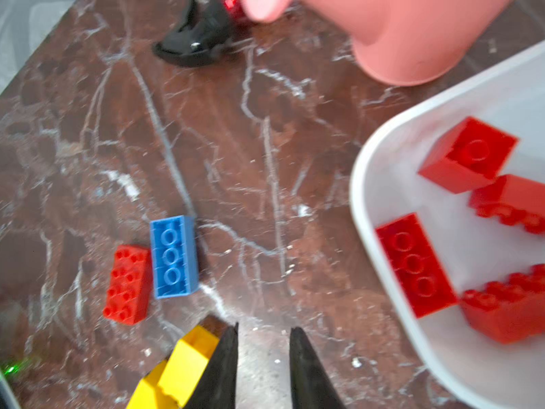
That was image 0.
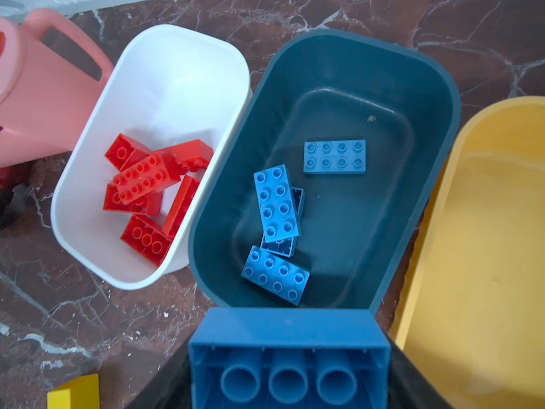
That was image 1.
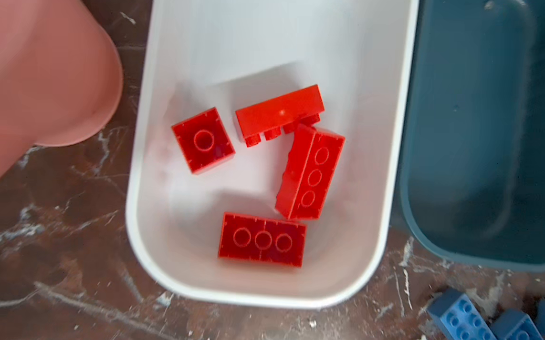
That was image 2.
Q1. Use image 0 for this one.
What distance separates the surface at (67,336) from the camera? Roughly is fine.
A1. Approximately 227 millimeters

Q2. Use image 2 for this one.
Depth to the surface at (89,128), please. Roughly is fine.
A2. Approximately 231 millimeters

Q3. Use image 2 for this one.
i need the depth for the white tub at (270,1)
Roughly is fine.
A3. Approximately 267 millimeters

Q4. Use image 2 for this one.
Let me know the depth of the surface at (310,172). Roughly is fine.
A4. Approximately 234 millimeters

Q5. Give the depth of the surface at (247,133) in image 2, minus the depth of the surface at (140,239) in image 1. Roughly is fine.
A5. -47 millimeters

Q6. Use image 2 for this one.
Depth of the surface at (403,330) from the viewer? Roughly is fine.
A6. Approximately 279 millimeters

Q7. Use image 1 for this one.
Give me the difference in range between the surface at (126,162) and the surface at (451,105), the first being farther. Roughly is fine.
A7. Approximately 101 millimeters

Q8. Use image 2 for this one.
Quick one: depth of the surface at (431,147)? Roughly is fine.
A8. Approximately 286 millimeters

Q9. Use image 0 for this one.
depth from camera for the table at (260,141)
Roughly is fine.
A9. Approximately 221 millimeters

